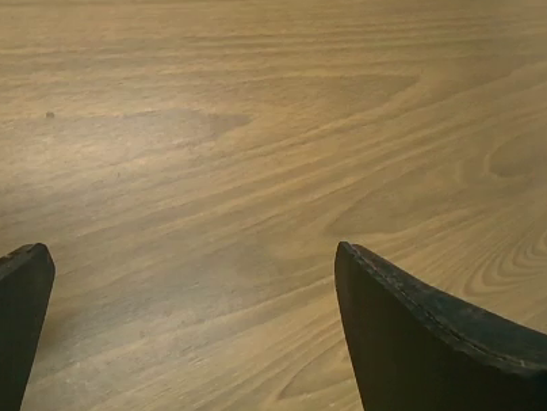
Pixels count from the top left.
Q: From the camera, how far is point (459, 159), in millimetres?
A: about 352 millimetres
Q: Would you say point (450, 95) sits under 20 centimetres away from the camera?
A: nope
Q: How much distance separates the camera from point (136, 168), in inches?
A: about 8.3 inches
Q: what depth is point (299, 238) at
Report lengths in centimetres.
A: about 26.3 centimetres
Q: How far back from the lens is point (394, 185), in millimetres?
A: about 311 millimetres
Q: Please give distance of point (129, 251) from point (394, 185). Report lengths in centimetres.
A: about 16.6 centimetres
